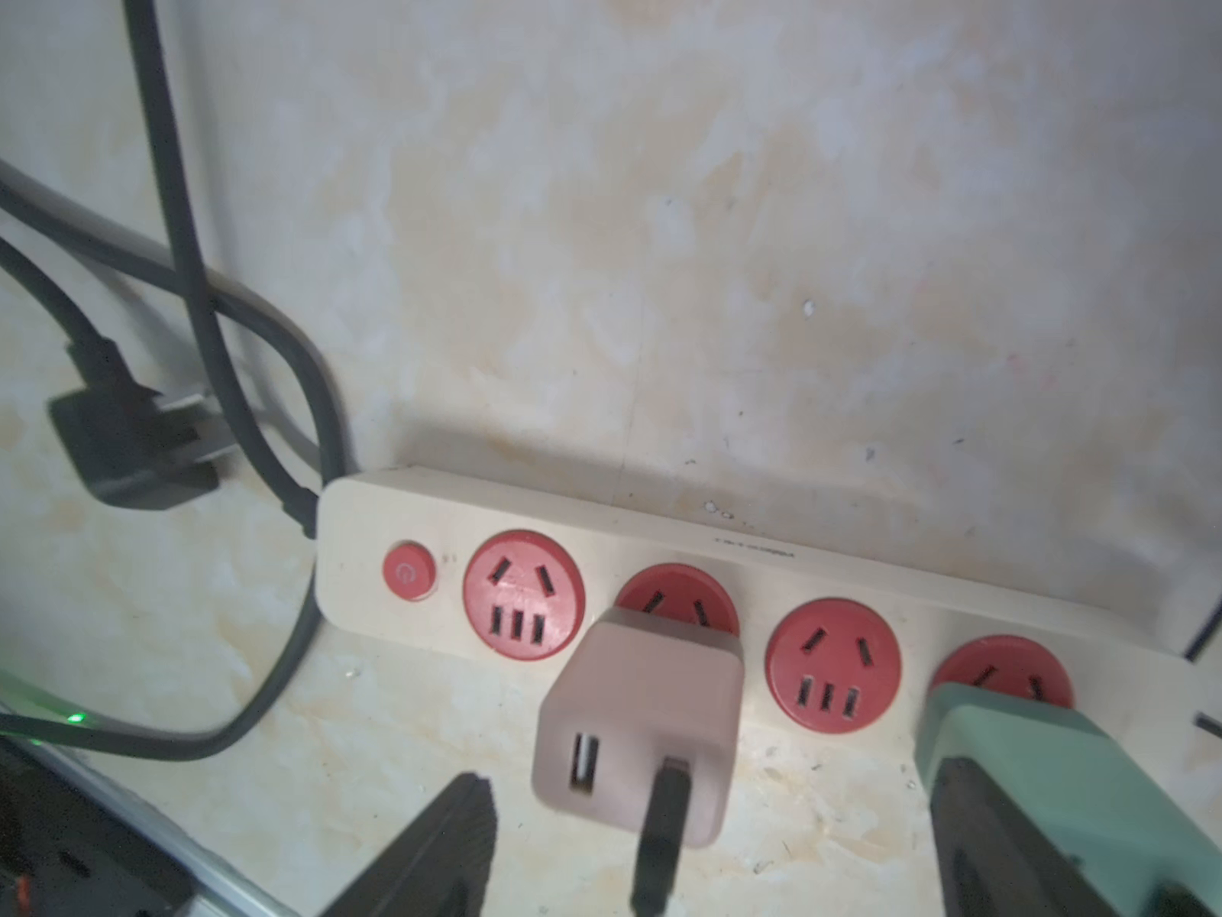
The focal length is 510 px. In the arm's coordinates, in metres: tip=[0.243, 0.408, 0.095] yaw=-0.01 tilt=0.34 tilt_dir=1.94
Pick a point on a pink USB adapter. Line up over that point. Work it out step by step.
Pink USB adapter: at (640, 714)
Spot straight below the gripper: (696, 757)
Offset right in the image ~ -0.012 m
Offset up in the image ~ 0.005 m
Image right, in the arm's axes = (cos(yaw), sin(yaw)) = (cos(-0.01), sin(-0.01)) = (1.000, -0.010)
Image up, in the arm's axes = (-sin(yaw), cos(yaw)) = (0.010, 1.000)
Move = offset right * image right + offset up * image up = -0.012 * (1.000, -0.010) + 0.005 * (0.010, 1.000) = (-0.012, 0.005) m
New position = tip + move = (0.243, 0.408) + (-0.012, 0.005) = (0.231, 0.413) m
Length of the move = sqrt((-0.012)**2 + 0.005**2) = 0.013 m
Lined up before the move (within 0.02 m)? 0.013 < 0.02, so yes
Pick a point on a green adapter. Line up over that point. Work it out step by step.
Green adapter: at (1065, 763)
Spot straight below the gripper: (696, 757)
Offset right in the image ~ 0.078 m
Offset up in the image ~ -0.007 m
Image right, in the arm's axes = (cos(yaw), sin(yaw)) = (cos(-0.01), sin(-0.01)) = (1.000, -0.010)
Image up, in the arm's axes = (-sin(yaw), cos(yaw)) = (0.010, 1.000)
Move = offset right * image right + offset up * image up = 0.078 * (1.000, -0.010) + (-0.007) * (0.010, 1.000) = (0.078, -0.008) m
New position = tip + move = (0.243, 0.408) + (0.078, -0.008) = (0.321, 0.400) m
Length of the move = sqrt(0.078**2 + (-0.008)**2) = 0.078 m
Lined up before the move (within 0.02 m)? 0.078 >= 0.02, so no
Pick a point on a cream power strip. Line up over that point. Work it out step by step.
Cream power strip: at (755, 547)
Spot straight below the gripper: (696, 757)
Offset right in the image ~ 0.011 m
Offset up in the image ~ 0.024 m
Image right, in the arm's axes = (cos(yaw), sin(yaw)) = (cos(-0.01), sin(-0.01)) = (1.000, -0.010)
Image up, in the arm's axes = (-sin(yaw), cos(yaw)) = (0.010, 1.000)
Move = offset right * image right + offset up * image up = 0.011 * (1.000, -0.010) + 0.024 * (0.010, 1.000) = (0.011, 0.024) m
New position = tip + move = (0.243, 0.408) + (0.011, 0.024) = (0.254, 0.432) m
Length of the move = sqrt(0.011**2 + 0.024**2) = 0.026 m
Lined up before the move (within 0.02 m)? 0.026 >= 0.02, so no
